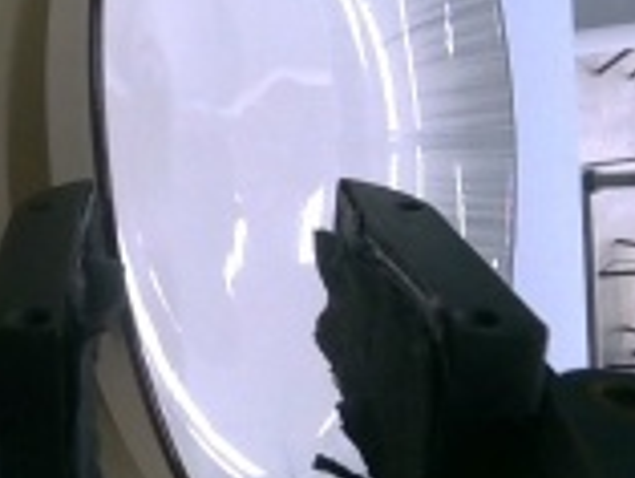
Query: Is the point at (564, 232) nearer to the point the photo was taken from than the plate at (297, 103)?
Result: Nope
